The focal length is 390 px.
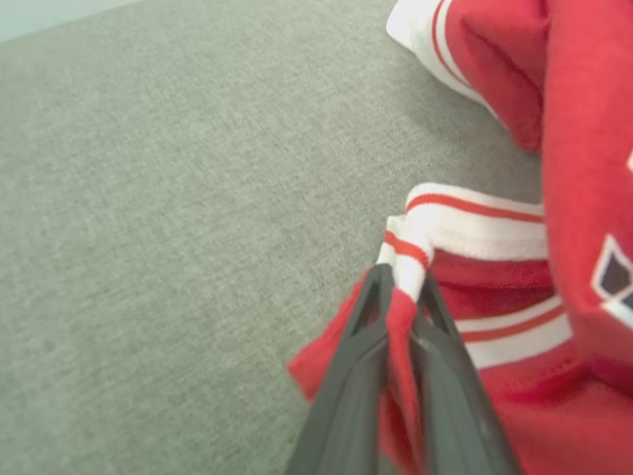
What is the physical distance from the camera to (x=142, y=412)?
0.096 metres

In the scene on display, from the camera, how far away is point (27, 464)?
0.299 feet

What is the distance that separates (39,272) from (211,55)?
0.121m

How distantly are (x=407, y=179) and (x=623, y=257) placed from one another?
0.078m

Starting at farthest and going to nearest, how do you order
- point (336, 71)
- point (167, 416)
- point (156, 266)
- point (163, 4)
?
point (163, 4) > point (336, 71) > point (156, 266) > point (167, 416)

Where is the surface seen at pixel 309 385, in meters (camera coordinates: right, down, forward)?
(-0.002, 0.036, 0.094)

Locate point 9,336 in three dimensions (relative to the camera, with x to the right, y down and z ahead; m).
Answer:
(-0.079, 0.026, 0.110)

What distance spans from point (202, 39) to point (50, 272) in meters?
0.137

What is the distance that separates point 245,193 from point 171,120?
0.050 metres

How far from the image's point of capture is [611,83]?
82 mm

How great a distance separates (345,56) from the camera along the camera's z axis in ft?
0.612

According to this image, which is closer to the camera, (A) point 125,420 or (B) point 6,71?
(A) point 125,420

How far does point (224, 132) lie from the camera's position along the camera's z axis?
0.507 feet

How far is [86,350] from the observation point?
0.347 feet

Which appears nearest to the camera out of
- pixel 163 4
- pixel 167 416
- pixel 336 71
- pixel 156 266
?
pixel 167 416

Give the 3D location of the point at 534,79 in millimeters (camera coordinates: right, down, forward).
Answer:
(70, -52, 116)

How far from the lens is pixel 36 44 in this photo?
212mm

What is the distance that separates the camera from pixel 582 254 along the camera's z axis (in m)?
0.067

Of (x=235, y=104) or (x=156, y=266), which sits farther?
(x=235, y=104)

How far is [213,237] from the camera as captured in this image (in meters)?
0.125

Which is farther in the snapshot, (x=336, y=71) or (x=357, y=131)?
(x=336, y=71)

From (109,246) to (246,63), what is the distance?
0.106 metres

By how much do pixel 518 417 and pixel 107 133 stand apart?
165mm
